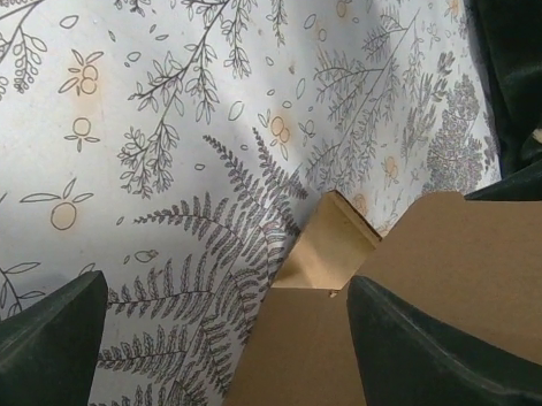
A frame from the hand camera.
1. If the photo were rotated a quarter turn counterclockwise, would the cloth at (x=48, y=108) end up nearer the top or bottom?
Bottom
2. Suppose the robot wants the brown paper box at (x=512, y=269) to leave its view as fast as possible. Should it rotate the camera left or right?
Left
